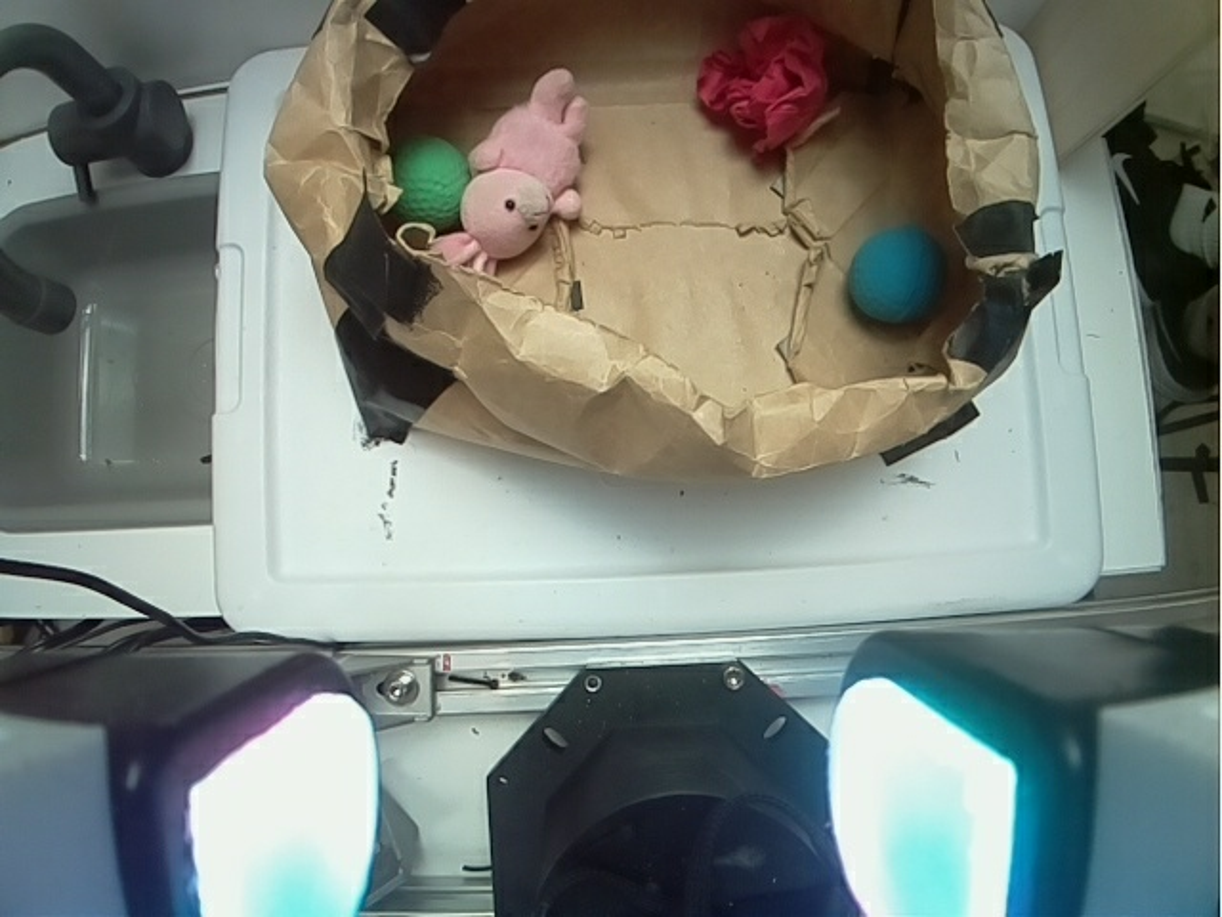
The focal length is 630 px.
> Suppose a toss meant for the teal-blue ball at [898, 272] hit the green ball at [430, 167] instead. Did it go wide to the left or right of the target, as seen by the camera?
Left.
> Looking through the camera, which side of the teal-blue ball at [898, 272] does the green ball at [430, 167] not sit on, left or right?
Right.
